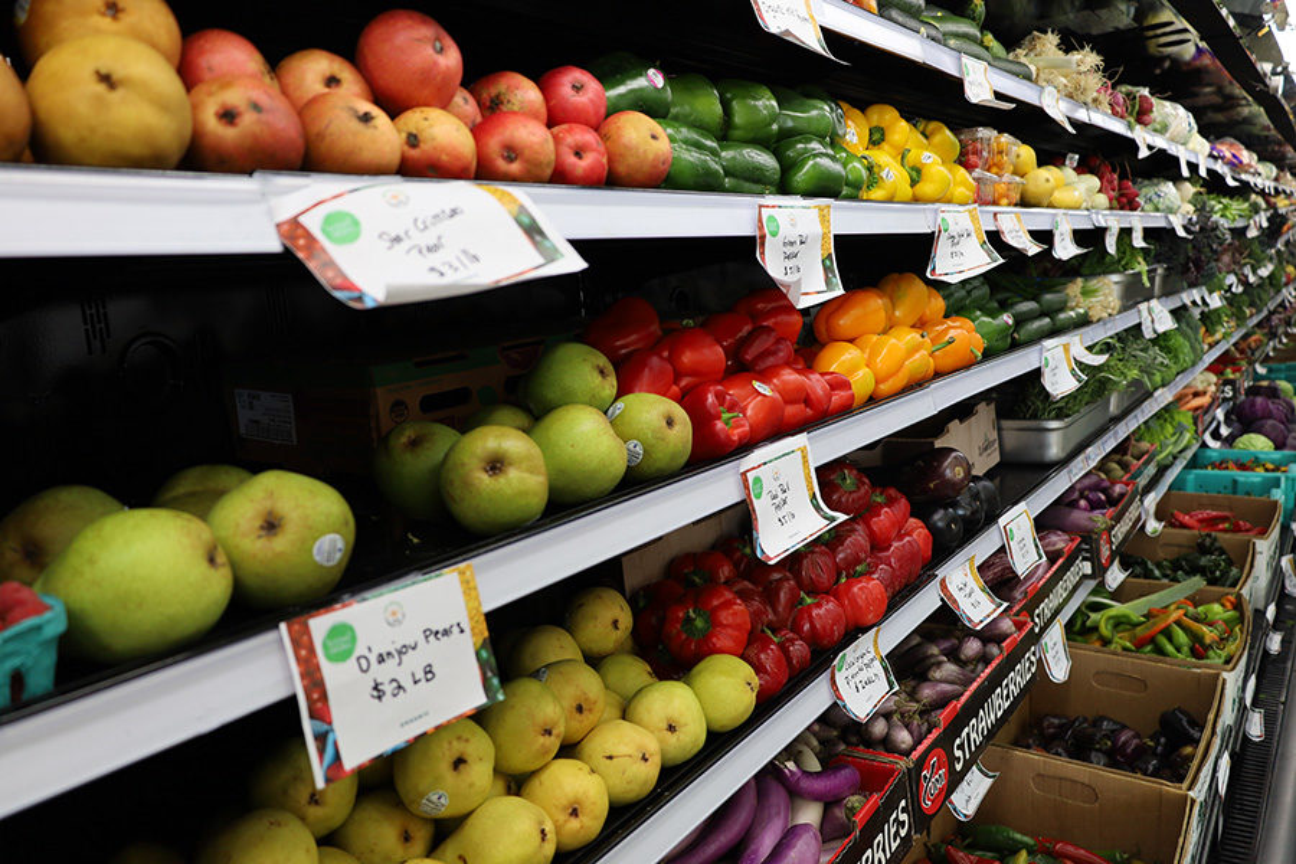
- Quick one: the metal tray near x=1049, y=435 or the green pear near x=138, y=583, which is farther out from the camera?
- the metal tray
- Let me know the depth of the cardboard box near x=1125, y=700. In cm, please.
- ~192.5cm
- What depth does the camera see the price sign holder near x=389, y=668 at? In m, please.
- ~0.638m
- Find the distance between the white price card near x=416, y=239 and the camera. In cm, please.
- ~62.2cm
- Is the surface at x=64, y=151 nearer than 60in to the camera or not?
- yep
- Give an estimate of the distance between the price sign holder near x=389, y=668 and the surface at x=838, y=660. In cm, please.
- ~58.8cm
